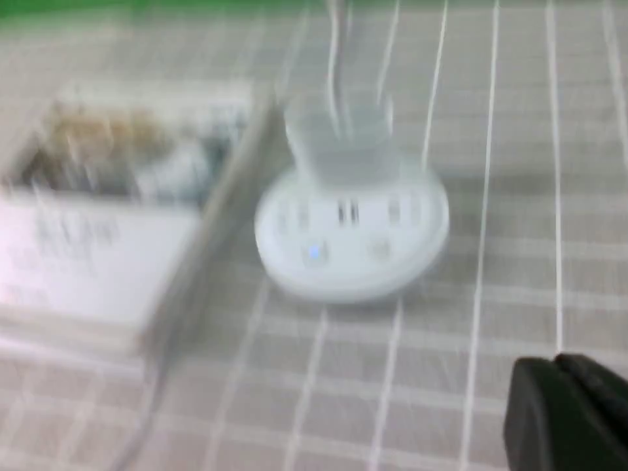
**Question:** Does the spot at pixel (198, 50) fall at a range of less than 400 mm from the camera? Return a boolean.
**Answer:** False

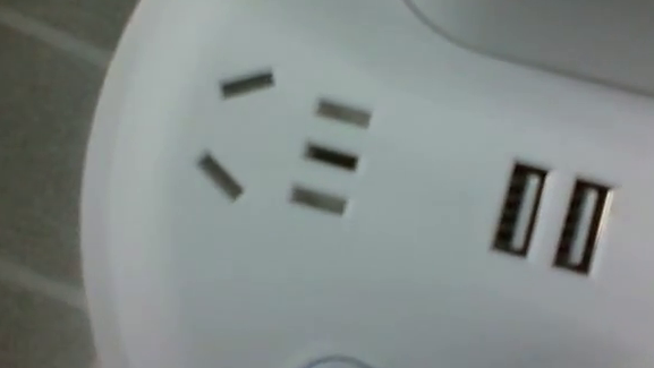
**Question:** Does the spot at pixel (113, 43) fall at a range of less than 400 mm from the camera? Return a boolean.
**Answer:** True

